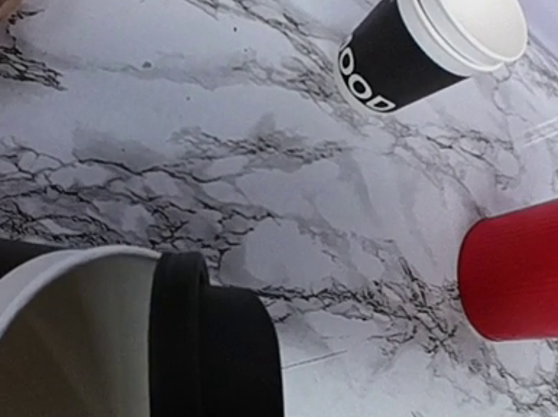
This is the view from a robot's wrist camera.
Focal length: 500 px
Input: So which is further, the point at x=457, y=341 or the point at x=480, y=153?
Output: the point at x=480, y=153
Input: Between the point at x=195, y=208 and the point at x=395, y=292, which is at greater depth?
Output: the point at x=395, y=292
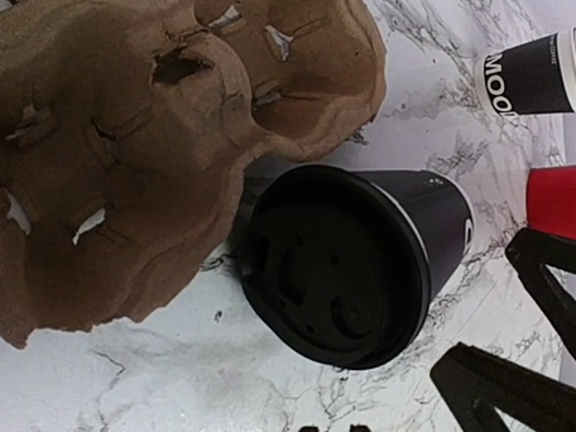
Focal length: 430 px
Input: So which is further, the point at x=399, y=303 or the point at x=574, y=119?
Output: the point at x=574, y=119
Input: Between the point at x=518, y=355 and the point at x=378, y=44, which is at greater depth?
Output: the point at x=518, y=355
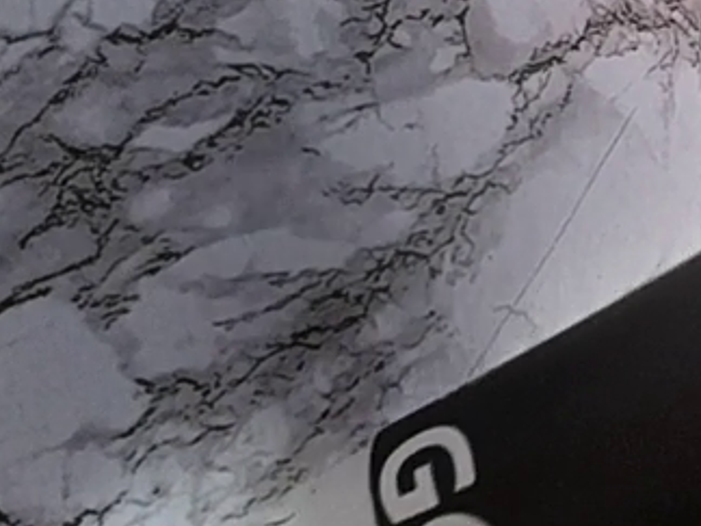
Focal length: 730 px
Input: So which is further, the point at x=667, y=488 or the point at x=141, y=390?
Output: the point at x=141, y=390
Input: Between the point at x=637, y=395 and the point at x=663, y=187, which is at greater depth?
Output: the point at x=663, y=187
